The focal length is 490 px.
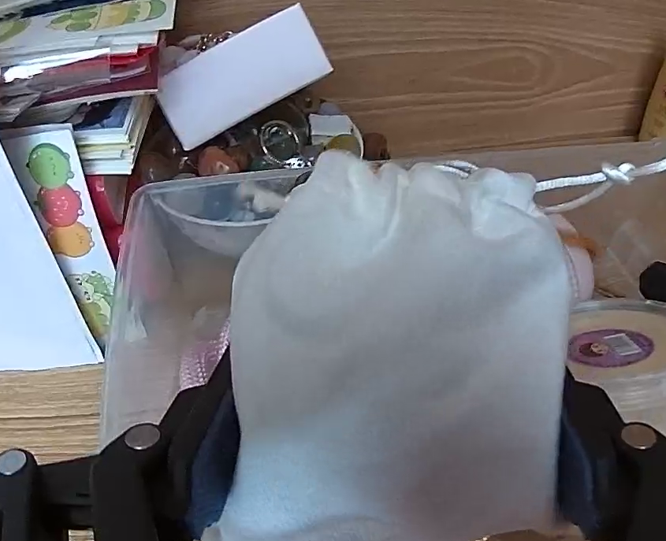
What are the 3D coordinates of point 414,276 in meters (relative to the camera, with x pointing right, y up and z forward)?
(0.016, -0.001, 0.093)

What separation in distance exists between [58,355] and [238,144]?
12.8cm

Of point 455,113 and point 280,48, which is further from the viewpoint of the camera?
point 455,113

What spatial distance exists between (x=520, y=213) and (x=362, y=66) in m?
0.200

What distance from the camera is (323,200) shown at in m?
0.101

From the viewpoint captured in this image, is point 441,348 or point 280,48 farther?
point 280,48

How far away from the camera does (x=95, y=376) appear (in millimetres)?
200

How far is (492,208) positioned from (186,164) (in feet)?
0.478

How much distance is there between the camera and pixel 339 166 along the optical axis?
0.104 m

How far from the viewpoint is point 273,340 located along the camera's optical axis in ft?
0.311

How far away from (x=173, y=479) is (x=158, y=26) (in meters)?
0.131

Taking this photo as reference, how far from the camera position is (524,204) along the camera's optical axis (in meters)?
0.099

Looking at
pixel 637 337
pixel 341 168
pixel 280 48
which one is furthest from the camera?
pixel 280 48

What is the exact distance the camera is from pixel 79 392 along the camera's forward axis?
7.62 inches

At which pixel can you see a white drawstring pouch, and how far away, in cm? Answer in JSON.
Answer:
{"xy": [399, 341], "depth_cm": 9.1}

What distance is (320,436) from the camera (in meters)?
0.090

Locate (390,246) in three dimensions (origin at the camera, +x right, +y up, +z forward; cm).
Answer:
(1.1, 0.5, 9.5)

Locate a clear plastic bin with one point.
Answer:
(132, 261)

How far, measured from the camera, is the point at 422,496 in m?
0.087
